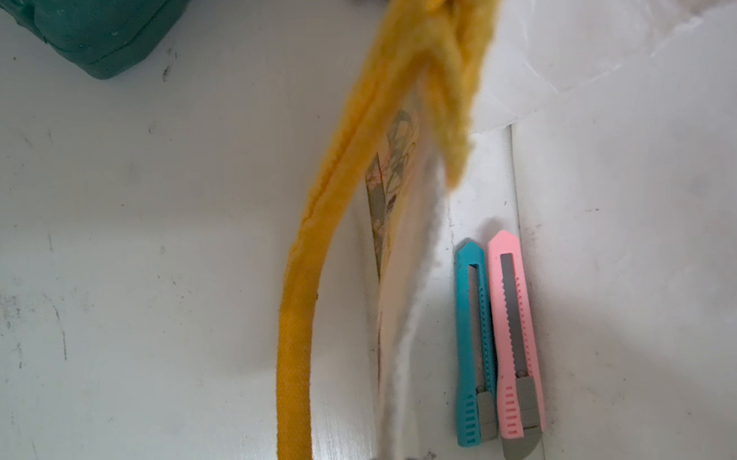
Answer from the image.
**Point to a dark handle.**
not in the image

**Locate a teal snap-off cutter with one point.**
473,339

